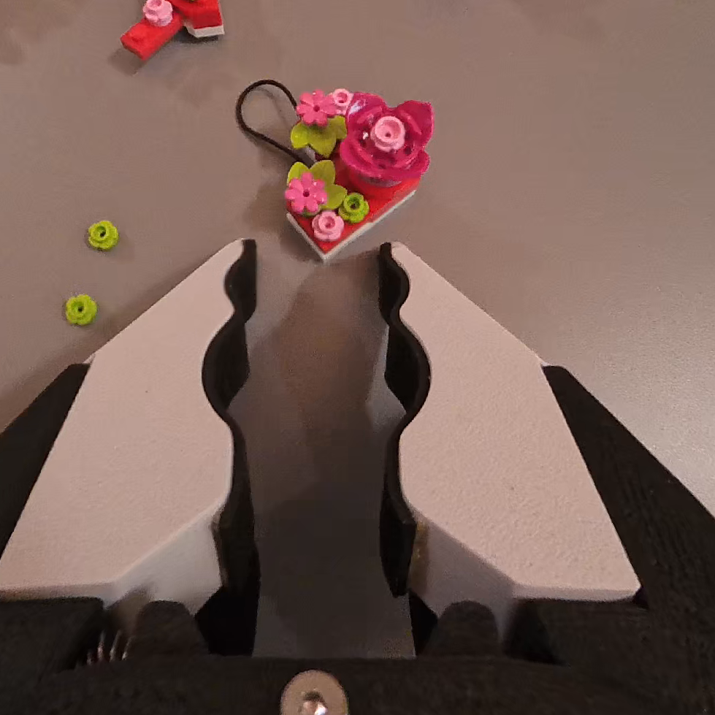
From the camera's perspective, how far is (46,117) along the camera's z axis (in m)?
0.15

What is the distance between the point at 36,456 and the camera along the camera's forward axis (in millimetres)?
78

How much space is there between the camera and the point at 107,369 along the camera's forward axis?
0.303 feet

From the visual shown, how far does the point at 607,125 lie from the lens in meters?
0.17

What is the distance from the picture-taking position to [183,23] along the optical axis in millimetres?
153

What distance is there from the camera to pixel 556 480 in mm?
79

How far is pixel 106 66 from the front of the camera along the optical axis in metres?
0.16

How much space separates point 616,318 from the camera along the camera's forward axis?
0.16 meters

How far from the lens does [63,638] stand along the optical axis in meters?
0.06
